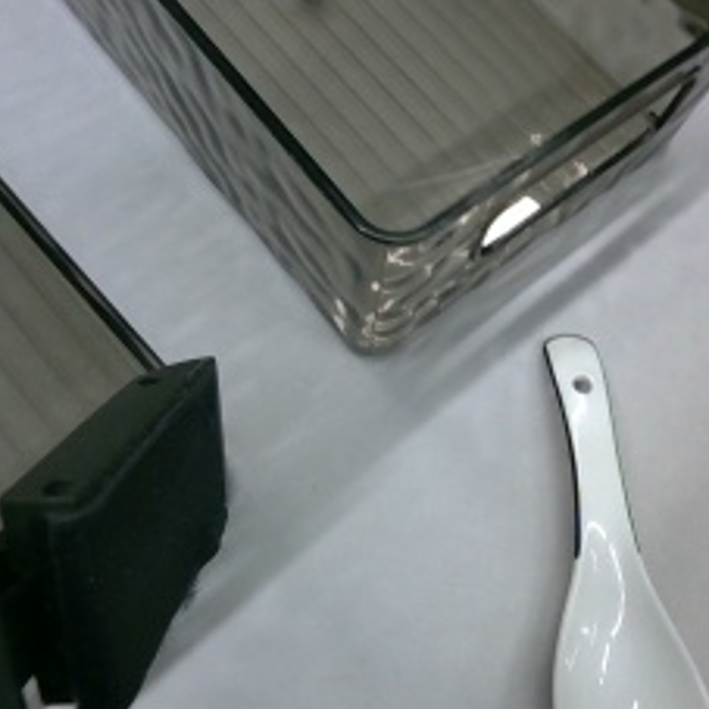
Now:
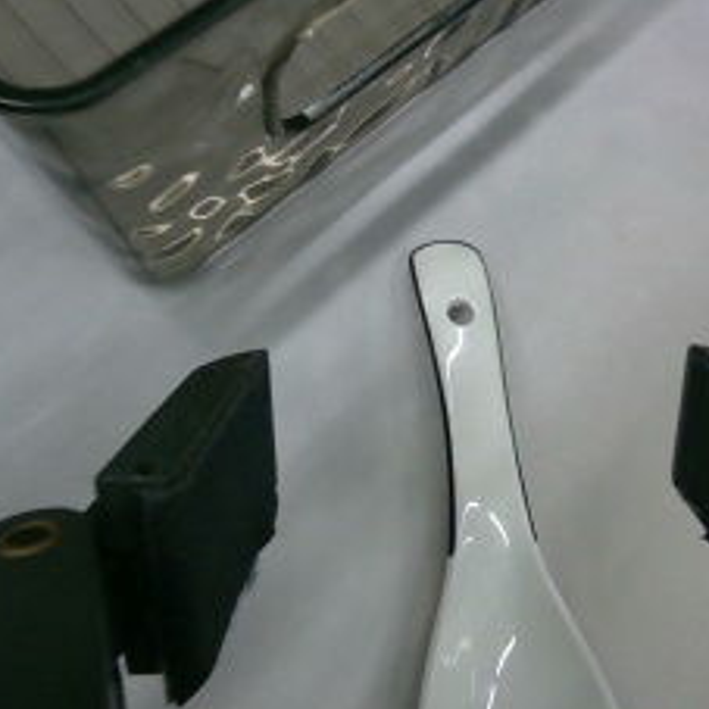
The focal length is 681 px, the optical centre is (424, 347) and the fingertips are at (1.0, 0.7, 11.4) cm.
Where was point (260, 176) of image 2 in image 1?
[448, 284]
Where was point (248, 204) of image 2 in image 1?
[437, 303]
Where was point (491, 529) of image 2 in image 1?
[606, 544]
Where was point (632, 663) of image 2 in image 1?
out of view
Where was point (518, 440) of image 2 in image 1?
[626, 479]
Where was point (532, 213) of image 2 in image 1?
[632, 318]
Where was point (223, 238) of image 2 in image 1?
[416, 326]
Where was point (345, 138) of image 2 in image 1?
[501, 261]
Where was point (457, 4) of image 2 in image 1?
[588, 175]
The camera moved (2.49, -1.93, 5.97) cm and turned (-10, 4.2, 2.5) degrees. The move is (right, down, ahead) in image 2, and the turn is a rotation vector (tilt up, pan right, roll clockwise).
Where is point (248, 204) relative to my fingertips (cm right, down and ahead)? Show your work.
Same point in image 1: (437, 303)
Lens distortion: small
With the camera's turn undone = (437, 303) rotated by (10, -4.2, -2.5) degrees = (382, 181)
Disparity in x = 382 - 248 = 134 px
Pixels from centre = 382 - 424 = -42 px
Depth = (focal length · move right - pixels from centre · move ahead) / disparity = (681 · 2.49 - (-42) · 5.97) / 134 = (1695.69 - (-250.74)) / 134 = 1946.43 / 134 = 14.5 cm
Right of the camera = (x - centre x) · depth / focal length = (248 - 424) · 14.5 / 681 = -3.7 cm
Down from the camera = (y - centre y) · depth / focal length = (204 - 347) · 14.5 / 681 = -3.0 cm
Offset = (right, down, depth) - fingertips = (-3.7, -3.0, 14.5) - (1.0, 0.7, 11.4) = (-4.7, -3.7, 3.1) cm
Between the fingers? no
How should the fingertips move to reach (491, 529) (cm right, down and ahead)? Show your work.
Same point in image 1: (606, 544)
Lens distortion: small
With the camera's turn undone = (606, 544) rotated by (10, -4.2, -2.5) degrees = (554, 411)
Disparity in y = 411 - 529 = -118 px
Pixels from centre = 411 - 347 = 64 px
Depth = (focal length · move down - pixels from centre · move ahead) / disparity = (681 · (-1.93) - 64 · 5.97) / (-118) = (-1314.33 - 382.08) / (-118) = -1696.41 / (-118) = 14.4 cm
Right of the camera = (x - centre x) · depth / focal length = (491 - 424) · 14.4 / 681 = 1.4 cm
Down from the camera = (y - centre y) · depth / focal length = (529 - 347) · 14.4 / 681 = 3.8 cm
Offset = (right, down, depth) - fingertips = (1.4, 3.8, 14.4) - (1.0, 0.7, 11.4) = (0.4, 3.1, 3.0) cm
Between the fingers? no
